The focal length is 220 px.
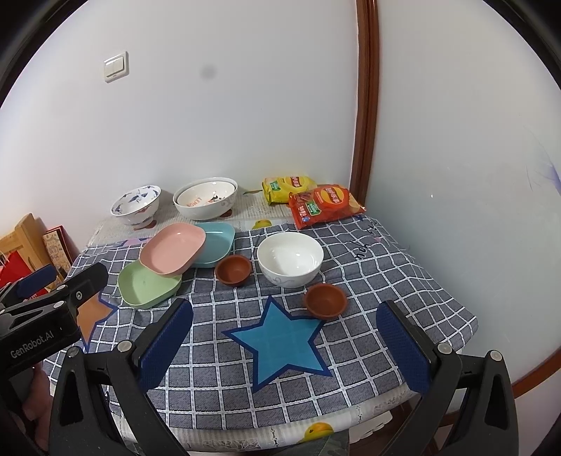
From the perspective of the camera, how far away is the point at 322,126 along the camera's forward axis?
0.66 metres

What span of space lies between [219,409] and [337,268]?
1.091 feet

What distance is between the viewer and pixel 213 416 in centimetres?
21.1

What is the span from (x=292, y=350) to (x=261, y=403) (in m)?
0.10

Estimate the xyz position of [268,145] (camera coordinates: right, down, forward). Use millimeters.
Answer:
(-55, -306, 659)

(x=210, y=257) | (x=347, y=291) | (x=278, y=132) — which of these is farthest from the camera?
(x=278, y=132)

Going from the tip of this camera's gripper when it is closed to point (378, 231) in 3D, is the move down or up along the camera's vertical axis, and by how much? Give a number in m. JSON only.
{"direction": "up", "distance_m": 0.056}

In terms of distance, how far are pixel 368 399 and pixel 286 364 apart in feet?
0.44

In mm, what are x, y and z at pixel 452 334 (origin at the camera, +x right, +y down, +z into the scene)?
(316, 179, 287)

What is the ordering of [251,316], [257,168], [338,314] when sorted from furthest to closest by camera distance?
[257,168] → [251,316] → [338,314]

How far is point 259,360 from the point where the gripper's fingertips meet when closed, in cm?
21.8

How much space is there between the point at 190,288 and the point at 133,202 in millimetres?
447

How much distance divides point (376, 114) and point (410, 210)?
343 millimetres

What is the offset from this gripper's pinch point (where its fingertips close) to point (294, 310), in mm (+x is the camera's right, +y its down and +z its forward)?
(15, 87, 231)

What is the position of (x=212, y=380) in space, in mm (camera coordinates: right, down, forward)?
(-107, 209, 257)

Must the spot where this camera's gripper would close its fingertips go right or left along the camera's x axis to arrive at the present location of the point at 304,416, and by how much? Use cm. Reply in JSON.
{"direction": "right", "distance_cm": 2.5}

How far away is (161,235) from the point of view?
1.467 ft

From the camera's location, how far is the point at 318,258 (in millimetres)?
399

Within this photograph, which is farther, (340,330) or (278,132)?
(278,132)

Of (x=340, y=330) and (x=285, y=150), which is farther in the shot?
(x=285, y=150)

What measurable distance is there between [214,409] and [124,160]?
745 mm

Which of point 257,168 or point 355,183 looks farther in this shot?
point 355,183

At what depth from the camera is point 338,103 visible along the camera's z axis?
61.4cm

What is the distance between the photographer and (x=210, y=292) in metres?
0.37

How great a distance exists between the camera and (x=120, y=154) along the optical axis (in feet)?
1.73

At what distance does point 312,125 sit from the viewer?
2.128ft

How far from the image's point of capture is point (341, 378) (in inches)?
10.19
